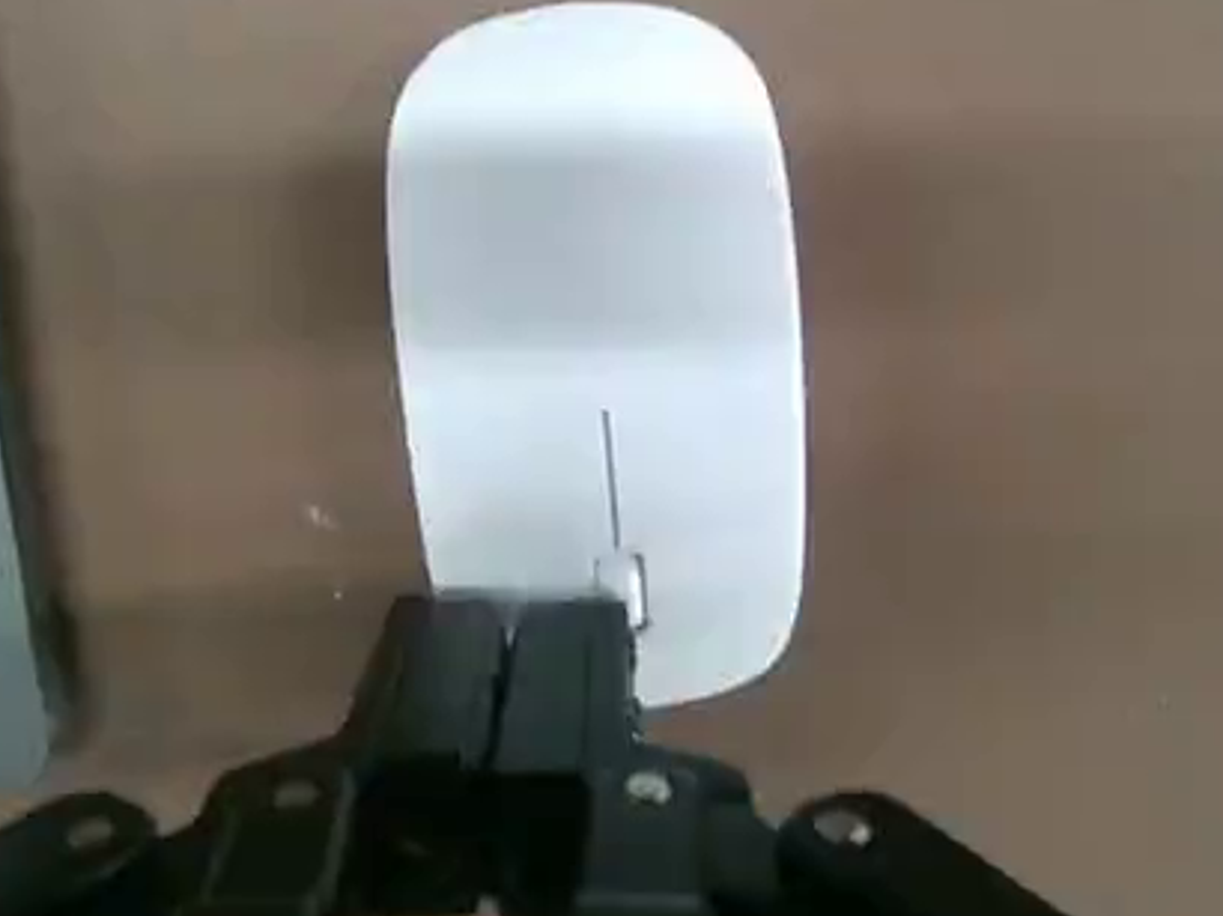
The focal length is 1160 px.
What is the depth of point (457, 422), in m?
0.171
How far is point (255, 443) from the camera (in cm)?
18.4
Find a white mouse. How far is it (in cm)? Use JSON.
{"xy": [592, 231], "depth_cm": 16.7}
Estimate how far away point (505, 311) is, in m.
0.168
